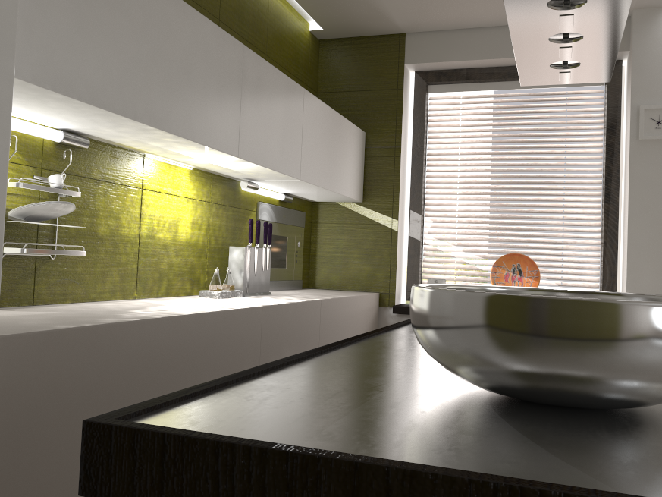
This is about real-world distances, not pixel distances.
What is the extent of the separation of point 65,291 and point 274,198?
64.7 inches

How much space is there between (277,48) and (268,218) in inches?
36.9

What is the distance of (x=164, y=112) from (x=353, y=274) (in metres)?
2.28

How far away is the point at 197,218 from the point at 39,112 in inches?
44.0

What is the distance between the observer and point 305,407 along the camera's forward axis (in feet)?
1.90

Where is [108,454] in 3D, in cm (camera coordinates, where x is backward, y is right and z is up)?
(-47, -16, -14)

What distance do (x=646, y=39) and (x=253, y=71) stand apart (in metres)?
2.22

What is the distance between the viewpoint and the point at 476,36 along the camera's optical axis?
395 cm

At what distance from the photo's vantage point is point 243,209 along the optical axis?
10.9 ft

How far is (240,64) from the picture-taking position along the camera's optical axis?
2498 millimetres

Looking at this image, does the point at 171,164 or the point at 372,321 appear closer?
the point at 171,164

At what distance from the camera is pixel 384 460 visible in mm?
419

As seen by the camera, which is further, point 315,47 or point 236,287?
point 315,47

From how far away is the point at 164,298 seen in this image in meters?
2.62

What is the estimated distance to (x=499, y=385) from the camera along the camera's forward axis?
0.61 meters

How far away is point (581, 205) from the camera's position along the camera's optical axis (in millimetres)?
3923

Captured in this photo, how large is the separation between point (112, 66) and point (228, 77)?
677 millimetres

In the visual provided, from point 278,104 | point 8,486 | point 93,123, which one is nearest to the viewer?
point 8,486

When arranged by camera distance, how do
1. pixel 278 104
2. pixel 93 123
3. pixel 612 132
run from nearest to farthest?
pixel 93 123 → pixel 278 104 → pixel 612 132

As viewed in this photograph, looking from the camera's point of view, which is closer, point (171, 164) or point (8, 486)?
point (8, 486)

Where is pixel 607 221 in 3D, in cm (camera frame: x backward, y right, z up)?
(-384, 156, 16)

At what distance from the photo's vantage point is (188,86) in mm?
2152

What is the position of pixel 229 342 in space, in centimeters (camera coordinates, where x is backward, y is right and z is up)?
(-222, -33, -31)
